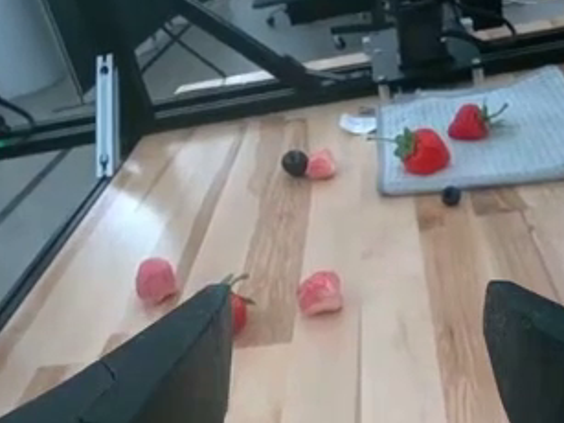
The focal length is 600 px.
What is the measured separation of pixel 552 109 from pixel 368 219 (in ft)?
0.695

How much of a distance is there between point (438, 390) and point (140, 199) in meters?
0.378

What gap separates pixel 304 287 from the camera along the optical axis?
39.5 cm

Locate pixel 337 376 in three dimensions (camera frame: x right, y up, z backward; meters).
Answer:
(0.032, -0.094, -0.344)

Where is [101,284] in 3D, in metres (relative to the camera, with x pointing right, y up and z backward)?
(-0.144, -0.058, -0.485)

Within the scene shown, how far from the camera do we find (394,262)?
0.421 metres

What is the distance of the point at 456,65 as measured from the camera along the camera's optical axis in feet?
2.180

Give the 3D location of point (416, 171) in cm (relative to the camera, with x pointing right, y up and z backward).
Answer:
(11.2, 3.3, -49.6)

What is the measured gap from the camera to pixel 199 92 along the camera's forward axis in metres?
0.795

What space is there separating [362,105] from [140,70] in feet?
0.907

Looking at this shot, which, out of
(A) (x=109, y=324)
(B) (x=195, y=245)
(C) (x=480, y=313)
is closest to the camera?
(C) (x=480, y=313)

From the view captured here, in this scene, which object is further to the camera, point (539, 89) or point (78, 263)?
point (539, 89)

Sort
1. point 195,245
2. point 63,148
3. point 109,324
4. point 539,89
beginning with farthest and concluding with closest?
point 63,148 > point 539,89 > point 195,245 > point 109,324

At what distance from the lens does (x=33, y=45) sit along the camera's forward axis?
3818 millimetres

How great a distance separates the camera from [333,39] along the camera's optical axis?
1053mm

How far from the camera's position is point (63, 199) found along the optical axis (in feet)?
2.124

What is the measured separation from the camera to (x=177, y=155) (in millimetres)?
680

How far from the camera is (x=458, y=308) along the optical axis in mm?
367

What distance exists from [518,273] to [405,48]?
0.377 m

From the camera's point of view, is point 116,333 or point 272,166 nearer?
point 116,333

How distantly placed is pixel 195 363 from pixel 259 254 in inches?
15.20

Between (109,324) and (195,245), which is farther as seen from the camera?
(195,245)

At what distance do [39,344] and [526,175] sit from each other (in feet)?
1.271
